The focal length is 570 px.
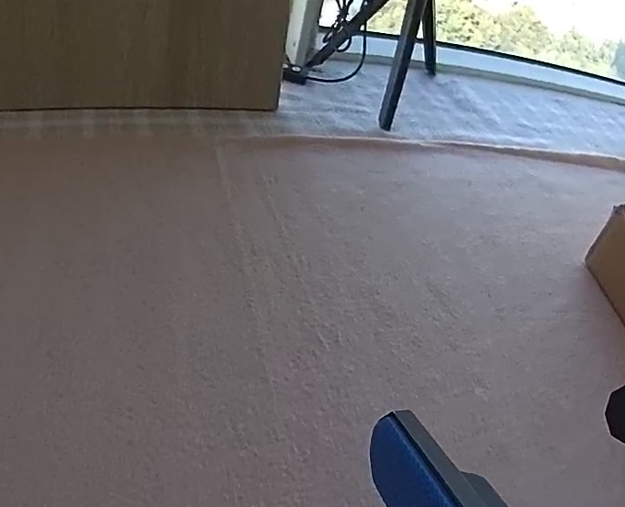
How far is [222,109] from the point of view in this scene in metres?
0.522

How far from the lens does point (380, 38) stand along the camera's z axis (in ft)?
2.311

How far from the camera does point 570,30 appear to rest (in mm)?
803

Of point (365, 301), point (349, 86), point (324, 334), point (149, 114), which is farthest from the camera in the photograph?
point (349, 86)

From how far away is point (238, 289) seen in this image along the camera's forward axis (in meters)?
0.364

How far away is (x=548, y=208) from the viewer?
0.539 m

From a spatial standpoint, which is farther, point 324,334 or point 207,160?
point 207,160

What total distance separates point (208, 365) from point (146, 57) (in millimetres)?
297

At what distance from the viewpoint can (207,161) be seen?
1.498 ft

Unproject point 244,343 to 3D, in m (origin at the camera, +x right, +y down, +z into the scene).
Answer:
(-0.040, 0.054, 0.335)

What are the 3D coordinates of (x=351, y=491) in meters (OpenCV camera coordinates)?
(0.027, 0.126, 0.285)

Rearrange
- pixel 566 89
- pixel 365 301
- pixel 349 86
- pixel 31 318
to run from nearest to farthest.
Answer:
pixel 31 318 → pixel 365 301 → pixel 349 86 → pixel 566 89

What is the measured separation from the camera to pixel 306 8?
1.902 ft

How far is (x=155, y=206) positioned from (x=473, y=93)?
0.479 m

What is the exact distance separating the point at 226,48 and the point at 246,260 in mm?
221

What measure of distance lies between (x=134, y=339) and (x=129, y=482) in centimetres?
9.0

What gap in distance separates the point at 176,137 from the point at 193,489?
30.9 cm

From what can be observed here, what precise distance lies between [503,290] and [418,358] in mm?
116

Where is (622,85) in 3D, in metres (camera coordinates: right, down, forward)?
(0.597, -0.294, 0.907)

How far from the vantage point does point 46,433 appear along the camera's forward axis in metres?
0.257

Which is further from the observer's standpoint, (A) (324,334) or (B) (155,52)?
(B) (155,52)

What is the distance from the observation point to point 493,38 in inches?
30.51
